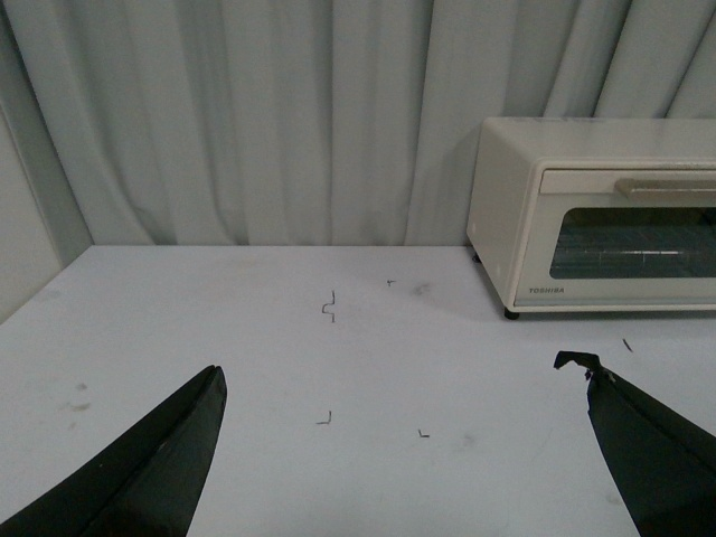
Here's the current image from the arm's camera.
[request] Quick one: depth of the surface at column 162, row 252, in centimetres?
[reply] Looks like 68.2 centimetres.
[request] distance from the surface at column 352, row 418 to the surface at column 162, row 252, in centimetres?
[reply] Around 43.1 centimetres, point to point.
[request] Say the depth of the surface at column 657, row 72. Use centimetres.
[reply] About 54.3 centimetres.
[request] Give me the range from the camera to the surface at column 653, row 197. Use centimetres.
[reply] Roughly 42.8 centimetres.
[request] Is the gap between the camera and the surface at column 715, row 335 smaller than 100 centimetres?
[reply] yes
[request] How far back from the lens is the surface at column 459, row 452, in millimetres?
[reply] 385 millimetres.
